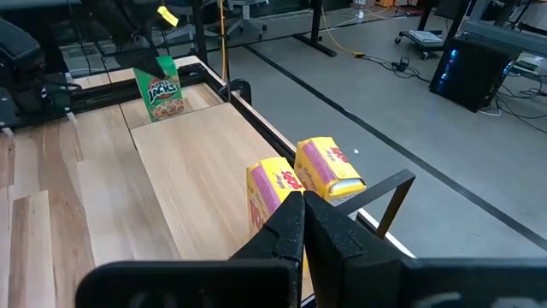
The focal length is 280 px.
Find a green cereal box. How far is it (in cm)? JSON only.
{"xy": [160, 91], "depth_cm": 55.8}
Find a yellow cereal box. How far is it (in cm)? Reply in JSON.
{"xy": [327, 174], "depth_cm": 24.9}
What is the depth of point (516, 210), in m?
1.606
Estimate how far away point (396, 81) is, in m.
2.880
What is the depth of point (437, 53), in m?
3.501
